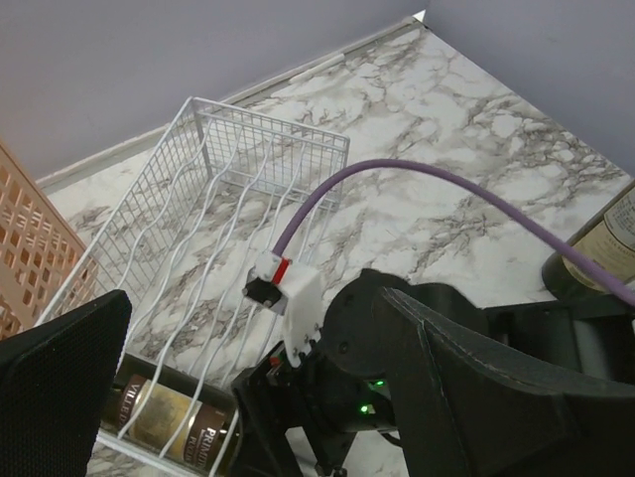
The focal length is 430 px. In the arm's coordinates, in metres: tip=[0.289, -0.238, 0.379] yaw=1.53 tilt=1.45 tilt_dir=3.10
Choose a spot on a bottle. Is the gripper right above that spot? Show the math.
Bottle: at (634, 234)
Spot straight below the gripper: (265, 407)
Error right in the image ≈ 0.349 m
Error up in the image ≈ 0.159 m
Image right, in the arm's axes = (cos(yaw), sin(yaw)) = (cos(1.53), sin(1.53)) = (0.041, 0.999)
Image up, in the arm's axes = (-sin(yaw), cos(yaw)) = (-0.999, 0.041)
Move = error right · image right + error up · image up = 0.349 · (0.041, 0.999) + 0.159 · (-0.999, 0.041) = (-0.145, 0.355) m
Goal = tip + move = (0.289, -0.238) + (-0.145, 0.355) = (0.144, 0.117) m
Length of the move = √((-0.145)² + 0.355²) = 0.383 m
Lined up (within 0.02 m)? 0.383 ≥ 0.02, so no
